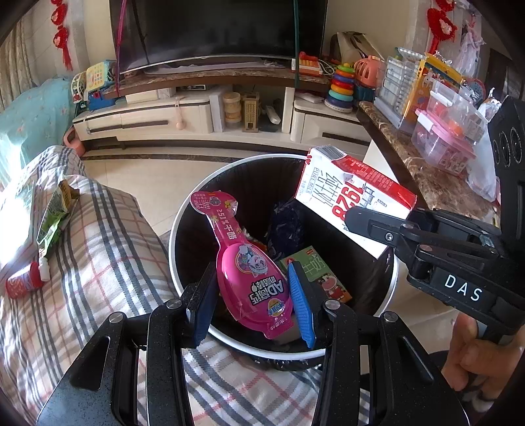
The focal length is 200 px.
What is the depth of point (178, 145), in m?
1.09
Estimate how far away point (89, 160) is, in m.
1.10
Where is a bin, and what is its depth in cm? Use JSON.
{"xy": [184, 209], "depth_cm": 17.6}
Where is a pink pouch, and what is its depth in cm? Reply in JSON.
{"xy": [249, 272], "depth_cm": 10.8}
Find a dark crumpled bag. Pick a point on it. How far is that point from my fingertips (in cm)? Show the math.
Where the fingertips would meet: pixel (252, 268), depth ≈ 13.1 cm
Dark crumpled bag: pixel (285, 219), depth ≈ 24.9 cm
Forward = object depth - fingertip depth = 24.9 - 13.1 = 11.8 cm
Right of the fingertips ≈ 4.1 cm
Down from the fingertips ≈ -2.9 cm
Straight-line distance = sqrt(forward^2 + right^2 + down^2) = sqrt(11.8^2 + 4.1^2 + (-2.9)^2) = 12.8 cm
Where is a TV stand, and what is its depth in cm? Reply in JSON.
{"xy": [184, 114], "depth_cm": 90.9}
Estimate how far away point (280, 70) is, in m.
0.78
